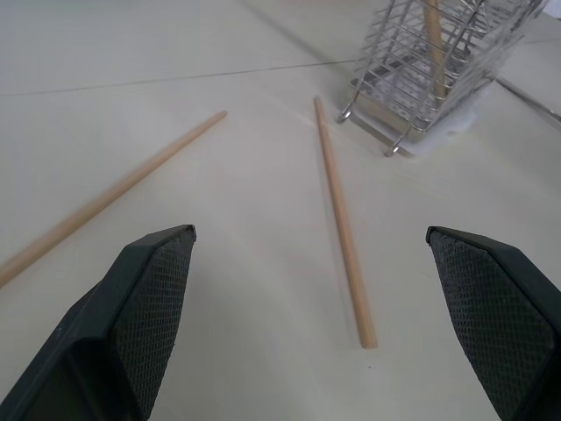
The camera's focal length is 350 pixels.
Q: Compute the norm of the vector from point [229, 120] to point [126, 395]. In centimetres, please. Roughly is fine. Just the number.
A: 23
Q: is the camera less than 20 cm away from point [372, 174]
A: no
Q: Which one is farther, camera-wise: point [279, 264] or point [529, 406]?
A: point [279, 264]
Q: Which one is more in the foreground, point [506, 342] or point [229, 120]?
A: point [506, 342]
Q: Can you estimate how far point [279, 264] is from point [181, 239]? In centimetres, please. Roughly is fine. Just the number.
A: 10
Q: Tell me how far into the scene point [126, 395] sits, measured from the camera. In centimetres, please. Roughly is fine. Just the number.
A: 6
